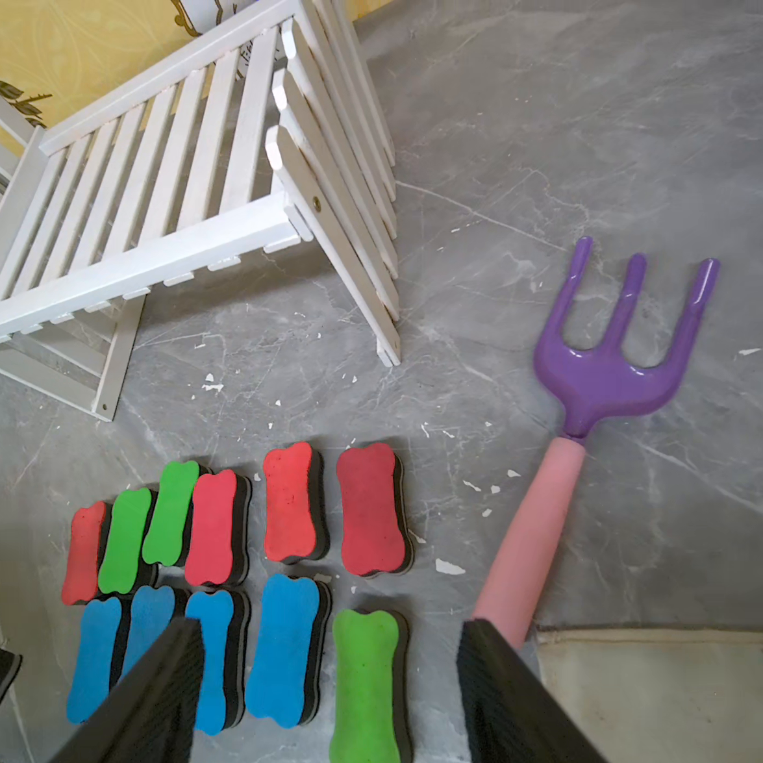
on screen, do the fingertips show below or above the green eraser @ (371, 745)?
The fingertips appear above the green eraser @ (371, 745) in the photo.
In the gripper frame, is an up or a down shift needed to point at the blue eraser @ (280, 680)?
In the gripper frame, the vertical direction toward the blue eraser @ (280, 680) is down.
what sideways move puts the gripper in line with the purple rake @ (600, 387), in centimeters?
For the purple rake @ (600, 387): 15.0 centimeters to the right.
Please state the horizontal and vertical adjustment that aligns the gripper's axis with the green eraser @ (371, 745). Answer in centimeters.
In the gripper's own frame, pointing the fingers straight at the green eraser @ (371, 745) calls for a shift of 2.3 centimeters to the right and 14.5 centimeters down.
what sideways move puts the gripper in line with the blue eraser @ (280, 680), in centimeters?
For the blue eraser @ (280, 680): 2.4 centimeters to the left.
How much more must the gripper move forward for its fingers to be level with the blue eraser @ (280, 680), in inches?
3.4 inches forward.
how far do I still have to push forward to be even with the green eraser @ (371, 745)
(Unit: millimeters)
The green eraser @ (371, 745) is 54 millimeters ahead.
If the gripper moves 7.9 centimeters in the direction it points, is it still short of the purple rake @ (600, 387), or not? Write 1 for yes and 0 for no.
1
